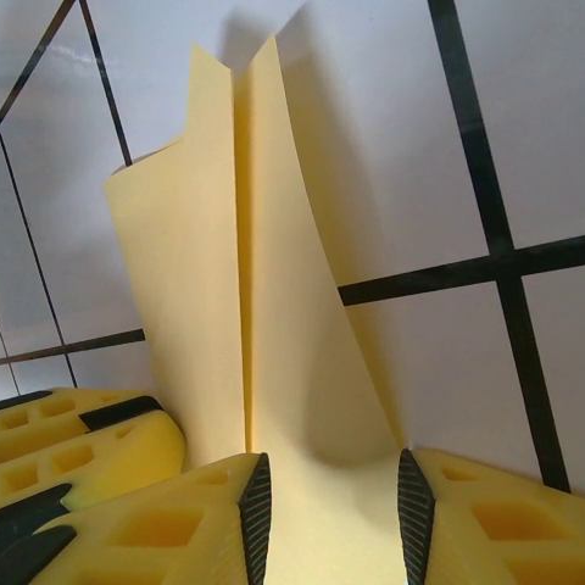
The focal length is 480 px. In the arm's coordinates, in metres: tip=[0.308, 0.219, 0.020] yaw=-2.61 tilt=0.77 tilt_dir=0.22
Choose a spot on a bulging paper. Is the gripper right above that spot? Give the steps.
Bulging paper: at (290, 317)
Spot straight below the gripper: (362, 457)
Offset right in the image ≈ -0.019 m
Offset up in the image ≈ 0.027 m
Image right, in the arm's axes = (cos(yaw), sin(yaw)) = (cos(-2.61), sin(-2.61)) = (-0.862, -0.507)
Image up, in the arm's axes = (-sin(yaw), cos(yaw)) = (0.507, -0.862)
Move = offset right * image right + offset up * image up = -0.019 * (-0.862, -0.507) + 0.027 * (0.507, -0.862) = (0.030, -0.014) m
Target = tip + move = (0.308, 0.219) + (0.030, -0.014) = (0.338, 0.205) m
Distance to move = sqrt(0.030^2 + (-0.014)^2) = 0.033 m
Lined up (within 0.02 m)? 0.033 >= 0.02, so no
